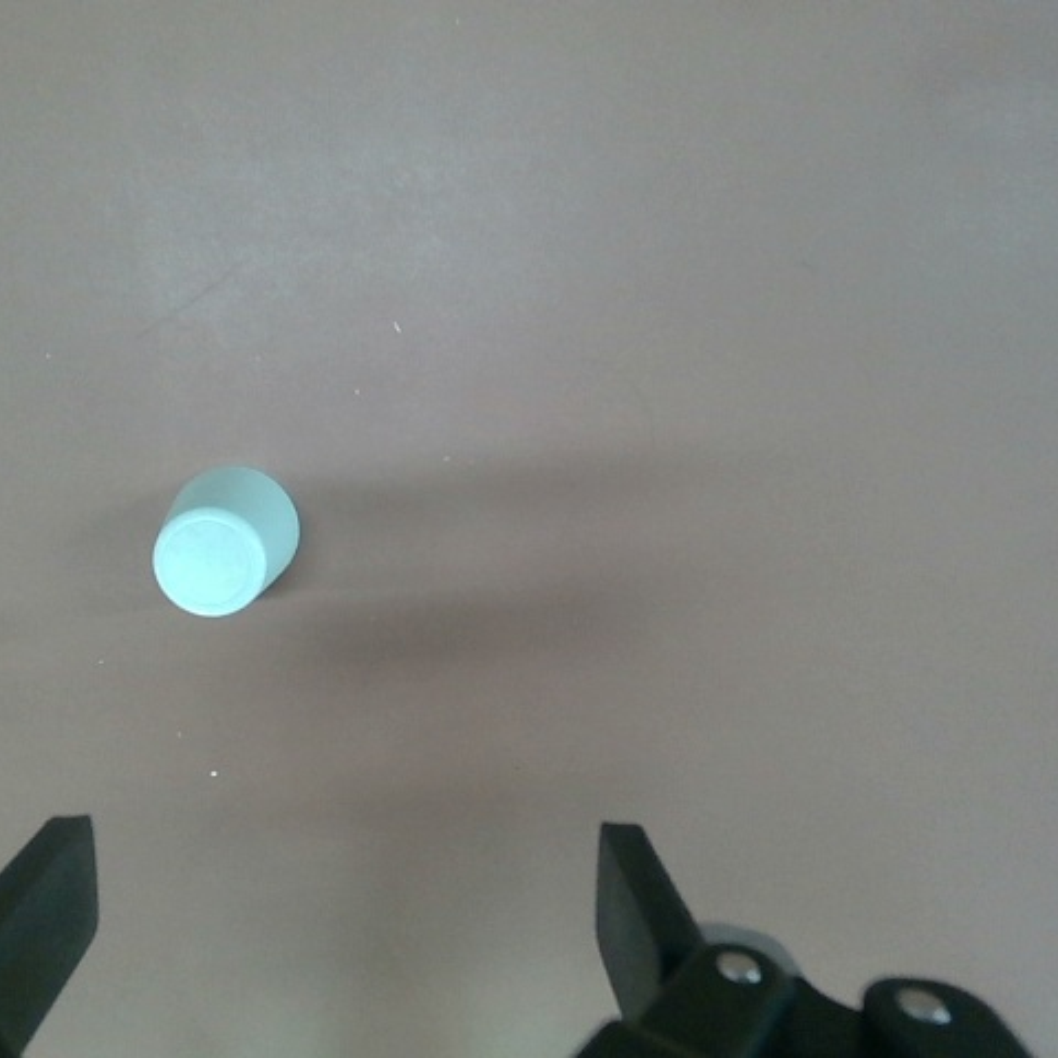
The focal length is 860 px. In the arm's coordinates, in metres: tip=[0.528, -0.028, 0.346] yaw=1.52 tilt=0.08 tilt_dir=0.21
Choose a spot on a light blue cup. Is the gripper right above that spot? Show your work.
Light blue cup: at (225, 541)
Going straight down, the gripper lands at: (374, 520)
Offset right in the image ≈ -0.071 m
Offset up in the image ≈ 0.006 m, after correcting for the viewing angle (in raw pixels, the point is below the landing spot)
Image right, in the arm's axes = (cos(yaw), sin(yaw)) = (cos(1.52), sin(1.52)) = (0.051, 0.999)
Image up, in the arm's axes = (-sin(yaw), cos(yaw)) = (-0.999, 0.051)
Move = offset right × image right + offset up × image up = -0.071 × (0.051, 0.999) + 0.006 × (-0.999, 0.051) = (-0.010, -0.071) m
Target = tip + move = (0.528, -0.028) + (-0.010, -0.071) = (0.518, -0.099) m
Distance to move = √((-0.010)² + (-0.071)²) = 0.072 m
Lined up (within 0.02 m)? 0.072 ≥ 0.02, so no
